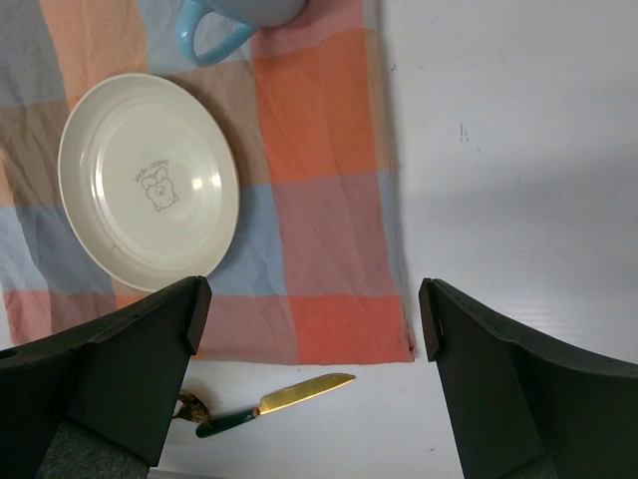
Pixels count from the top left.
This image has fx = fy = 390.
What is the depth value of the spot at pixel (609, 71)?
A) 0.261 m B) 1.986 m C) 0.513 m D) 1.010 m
A) 0.261 m
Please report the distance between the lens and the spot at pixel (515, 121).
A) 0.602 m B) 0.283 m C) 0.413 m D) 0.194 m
B) 0.283 m
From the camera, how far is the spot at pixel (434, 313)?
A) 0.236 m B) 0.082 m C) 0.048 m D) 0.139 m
D) 0.139 m
